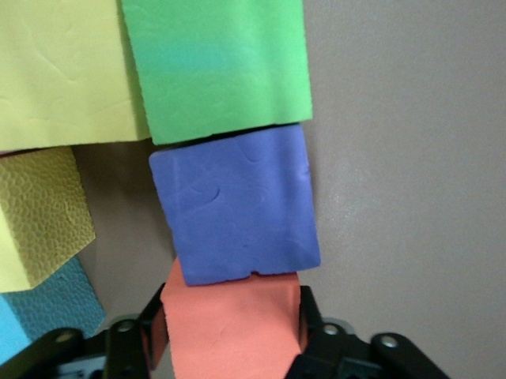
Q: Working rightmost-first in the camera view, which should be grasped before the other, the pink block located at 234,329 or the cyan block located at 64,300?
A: the pink block
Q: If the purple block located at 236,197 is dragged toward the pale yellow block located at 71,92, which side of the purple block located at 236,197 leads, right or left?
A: left
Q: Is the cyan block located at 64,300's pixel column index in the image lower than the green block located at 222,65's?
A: yes
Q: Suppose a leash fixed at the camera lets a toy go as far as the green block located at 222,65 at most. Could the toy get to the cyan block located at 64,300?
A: no
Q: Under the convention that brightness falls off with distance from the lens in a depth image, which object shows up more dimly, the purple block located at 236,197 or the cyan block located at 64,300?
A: the cyan block
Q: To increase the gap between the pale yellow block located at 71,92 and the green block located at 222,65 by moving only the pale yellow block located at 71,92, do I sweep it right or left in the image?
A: left
